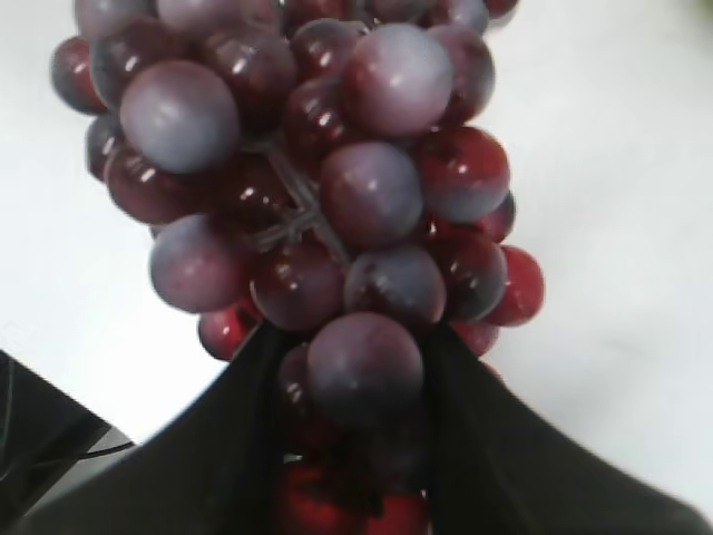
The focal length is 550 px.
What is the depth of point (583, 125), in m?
0.191
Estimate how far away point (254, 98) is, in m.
0.097
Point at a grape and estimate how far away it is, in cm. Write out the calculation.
Pixel: (370, 192)
Opposite edges: (320, 202), (419, 188)
Span in the image = √((419 - 320)² + (202 - 188)²) = 100 px
Physical span ≈ 1.7 cm
Depth = focal length × physical span / span in the image = 550 × 1.7 / 100 = 9.3 cm
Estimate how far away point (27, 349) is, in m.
0.218
